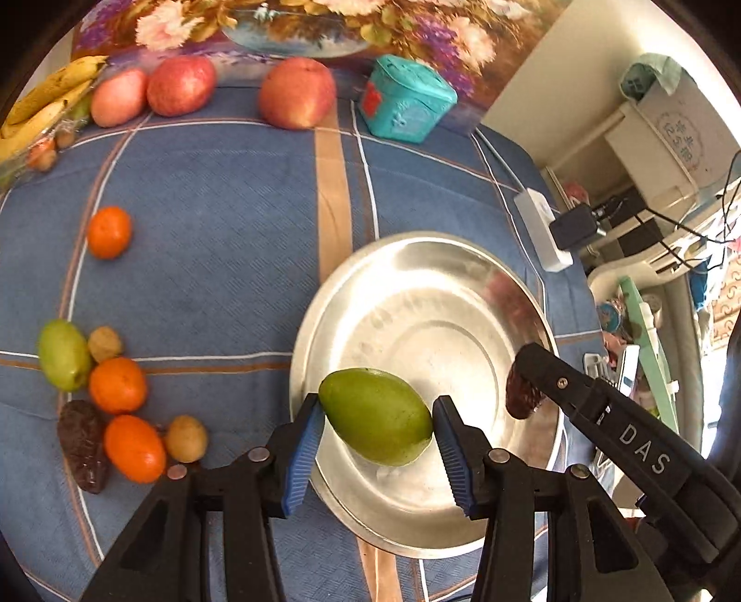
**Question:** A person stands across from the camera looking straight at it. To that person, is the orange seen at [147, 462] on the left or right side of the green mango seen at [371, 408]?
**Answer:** right

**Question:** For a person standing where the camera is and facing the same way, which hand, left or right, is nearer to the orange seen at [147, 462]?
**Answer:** left

